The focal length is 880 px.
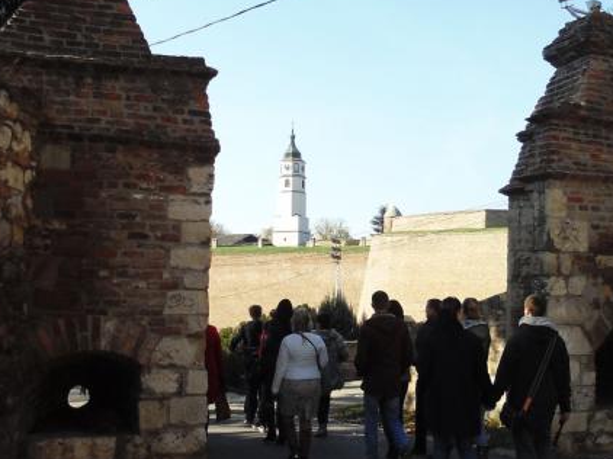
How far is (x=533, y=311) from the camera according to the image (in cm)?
742

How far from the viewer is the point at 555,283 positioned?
30.1 ft

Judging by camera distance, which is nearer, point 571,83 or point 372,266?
point 571,83

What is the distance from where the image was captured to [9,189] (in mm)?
6838

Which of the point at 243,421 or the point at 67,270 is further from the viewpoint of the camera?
the point at 243,421

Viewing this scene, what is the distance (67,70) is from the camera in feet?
24.8

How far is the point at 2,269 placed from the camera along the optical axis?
6774 mm

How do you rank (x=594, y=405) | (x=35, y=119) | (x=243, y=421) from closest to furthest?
1. (x=35, y=119)
2. (x=594, y=405)
3. (x=243, y=421)

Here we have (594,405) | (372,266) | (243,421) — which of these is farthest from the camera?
(372,266)

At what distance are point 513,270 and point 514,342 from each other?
8.33 feet

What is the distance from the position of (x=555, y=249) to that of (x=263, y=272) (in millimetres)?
32575

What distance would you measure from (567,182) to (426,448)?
3.33 m

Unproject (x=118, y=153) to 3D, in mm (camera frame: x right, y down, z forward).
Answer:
(-1586, -645, 7572)

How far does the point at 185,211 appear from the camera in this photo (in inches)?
300

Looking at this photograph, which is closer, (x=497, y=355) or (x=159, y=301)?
(x=159, y=301)

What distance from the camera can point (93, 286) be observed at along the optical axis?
7.43 m

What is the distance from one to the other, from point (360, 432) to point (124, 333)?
5494mm

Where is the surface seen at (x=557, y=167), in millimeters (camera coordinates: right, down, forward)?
(2672, -657, 9311)

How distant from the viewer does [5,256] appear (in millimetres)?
6809

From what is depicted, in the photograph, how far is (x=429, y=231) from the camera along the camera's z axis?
35832mm

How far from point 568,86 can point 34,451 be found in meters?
6.72

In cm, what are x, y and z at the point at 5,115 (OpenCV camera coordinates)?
(-226, -86, 676)

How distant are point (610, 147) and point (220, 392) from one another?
18.9ft
